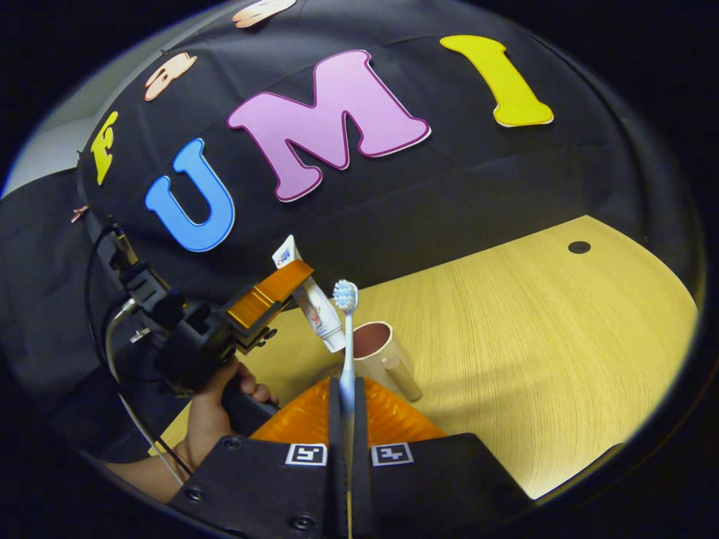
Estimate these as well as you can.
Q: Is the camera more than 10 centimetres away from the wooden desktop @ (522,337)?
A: yes
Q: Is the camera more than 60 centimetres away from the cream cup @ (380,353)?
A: no
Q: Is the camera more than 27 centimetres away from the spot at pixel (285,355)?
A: yes
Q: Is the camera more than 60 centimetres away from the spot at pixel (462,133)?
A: no
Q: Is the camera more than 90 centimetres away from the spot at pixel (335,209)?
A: no
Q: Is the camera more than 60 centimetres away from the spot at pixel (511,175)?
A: no
